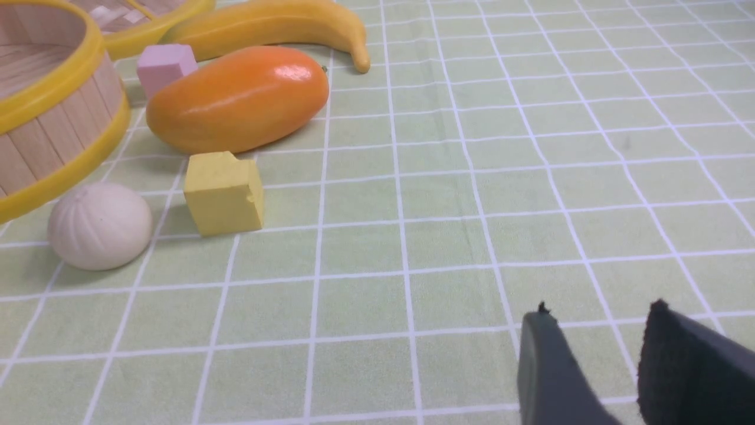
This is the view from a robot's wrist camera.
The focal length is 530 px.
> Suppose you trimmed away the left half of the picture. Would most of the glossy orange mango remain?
no
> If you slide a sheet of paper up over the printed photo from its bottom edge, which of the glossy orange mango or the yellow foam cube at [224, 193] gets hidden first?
the yellow foam cube
